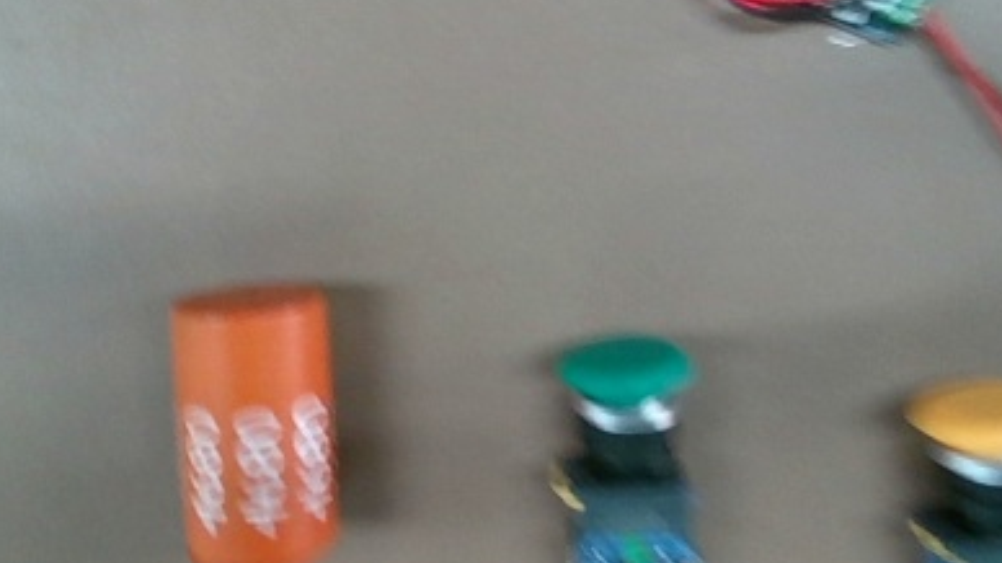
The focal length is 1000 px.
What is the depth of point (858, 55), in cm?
29.1
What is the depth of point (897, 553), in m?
0.316
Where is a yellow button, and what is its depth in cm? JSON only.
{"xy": [995, 515], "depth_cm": 28.7}
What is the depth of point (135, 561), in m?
0.336
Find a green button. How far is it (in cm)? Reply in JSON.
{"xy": [626, 476], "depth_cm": 29.8}
